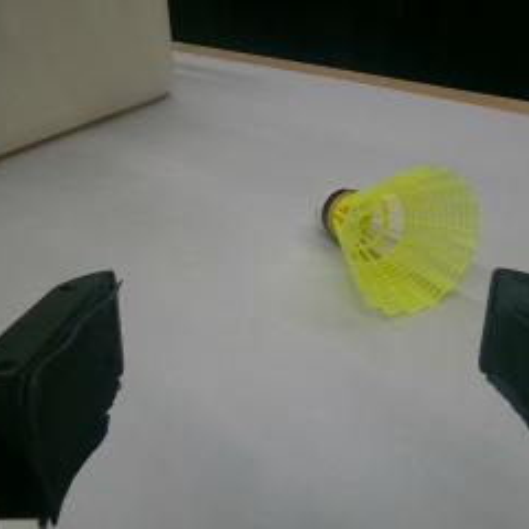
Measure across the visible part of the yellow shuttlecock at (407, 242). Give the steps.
Actual size ≈ 5.9 cm
Opposite edges: (389, 180), (426, 305)
Size in pixels = sqrt((426 - 389)^2 + (305 - 180)^2) = 130 px
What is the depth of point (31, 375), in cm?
6.2
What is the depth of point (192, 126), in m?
0.400
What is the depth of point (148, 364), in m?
0.192
